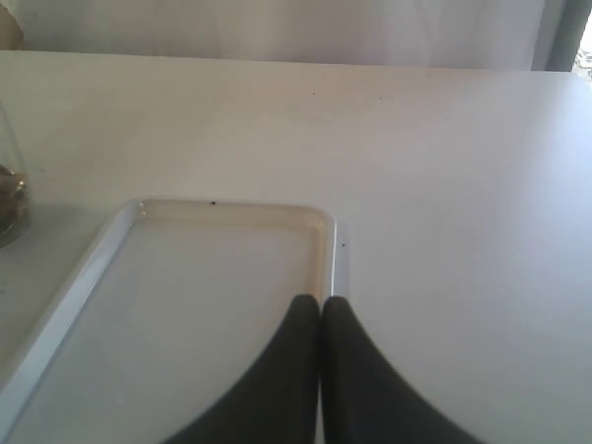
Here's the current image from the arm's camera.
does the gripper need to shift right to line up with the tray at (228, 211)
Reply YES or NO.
NO
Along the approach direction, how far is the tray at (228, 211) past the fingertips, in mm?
288 mm
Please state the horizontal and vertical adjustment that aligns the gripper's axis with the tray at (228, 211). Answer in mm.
left 71 mm, down 67 mm
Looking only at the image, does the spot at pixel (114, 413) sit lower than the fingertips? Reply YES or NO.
YES
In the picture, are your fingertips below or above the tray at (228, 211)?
below
